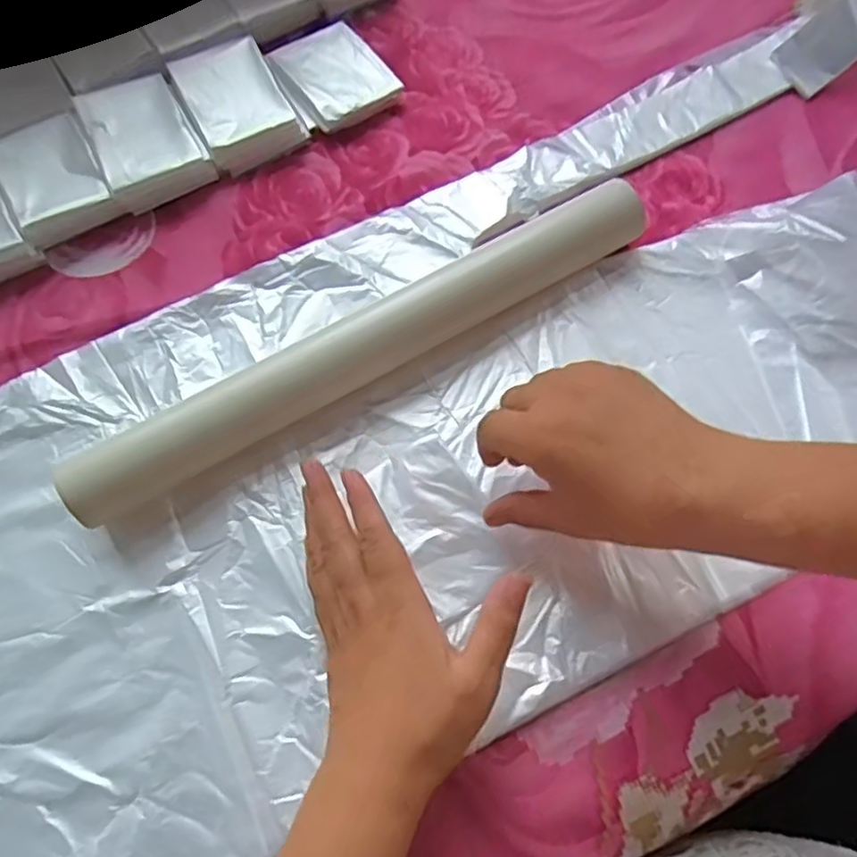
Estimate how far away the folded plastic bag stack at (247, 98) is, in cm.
46.8
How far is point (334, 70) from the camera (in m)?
0.469
